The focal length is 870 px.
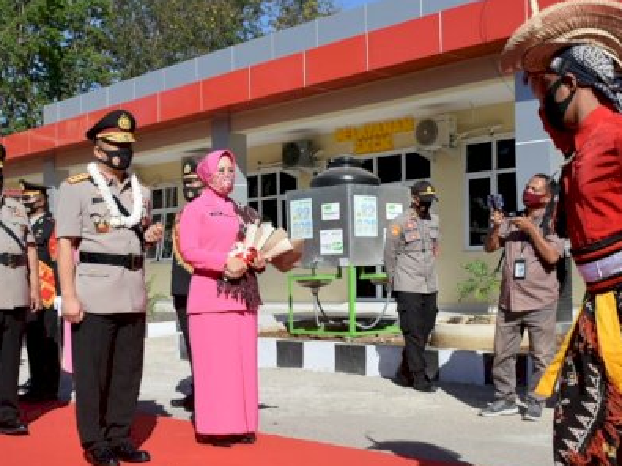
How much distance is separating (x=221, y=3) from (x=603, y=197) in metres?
30.4

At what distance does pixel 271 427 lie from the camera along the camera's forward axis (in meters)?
6.16

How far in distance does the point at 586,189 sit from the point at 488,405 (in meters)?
4.12

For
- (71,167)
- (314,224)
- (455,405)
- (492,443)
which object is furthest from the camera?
(71,167)

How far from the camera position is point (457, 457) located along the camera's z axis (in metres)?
5.02

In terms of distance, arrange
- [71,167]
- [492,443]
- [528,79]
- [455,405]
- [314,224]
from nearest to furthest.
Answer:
[528,79]
[492,443]
[455,405]
[314,224]
[71,167]

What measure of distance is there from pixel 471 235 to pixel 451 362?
684cm

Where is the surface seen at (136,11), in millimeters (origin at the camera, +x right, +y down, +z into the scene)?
(-6620, -8380, 33403)

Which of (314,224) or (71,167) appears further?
(71,167)

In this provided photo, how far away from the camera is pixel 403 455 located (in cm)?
505

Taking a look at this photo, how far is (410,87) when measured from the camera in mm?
12123

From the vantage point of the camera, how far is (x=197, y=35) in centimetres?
3174

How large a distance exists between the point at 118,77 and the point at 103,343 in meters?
29.3

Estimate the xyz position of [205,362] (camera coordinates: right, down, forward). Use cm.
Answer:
(-67, 82, 547)

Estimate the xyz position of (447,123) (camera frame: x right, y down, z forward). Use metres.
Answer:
(2.34, -1.87, 14.86)

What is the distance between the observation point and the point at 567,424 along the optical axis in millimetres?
2748

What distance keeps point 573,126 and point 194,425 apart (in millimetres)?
3912

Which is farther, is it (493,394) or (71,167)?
(71,167)

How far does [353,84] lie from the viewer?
1291 centimetres

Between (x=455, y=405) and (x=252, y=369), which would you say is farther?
(x=455, y=405)

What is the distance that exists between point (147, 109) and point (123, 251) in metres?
11.6

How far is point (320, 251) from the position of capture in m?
10.6

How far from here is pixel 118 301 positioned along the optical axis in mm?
5006
